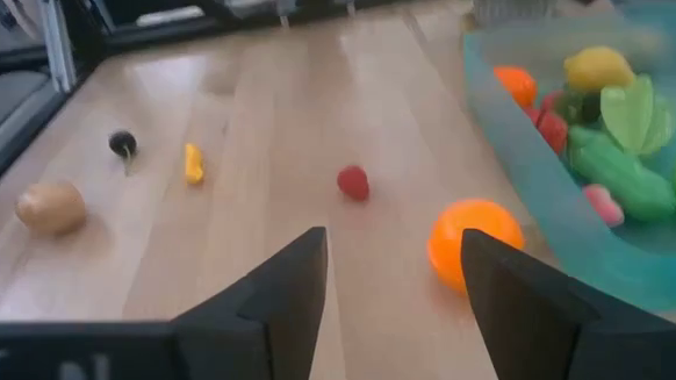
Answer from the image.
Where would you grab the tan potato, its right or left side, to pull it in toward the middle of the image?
Right

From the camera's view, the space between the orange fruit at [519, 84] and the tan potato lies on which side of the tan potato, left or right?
Right

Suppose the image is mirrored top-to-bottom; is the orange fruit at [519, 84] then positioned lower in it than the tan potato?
Yes

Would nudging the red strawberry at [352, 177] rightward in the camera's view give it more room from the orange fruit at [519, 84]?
No

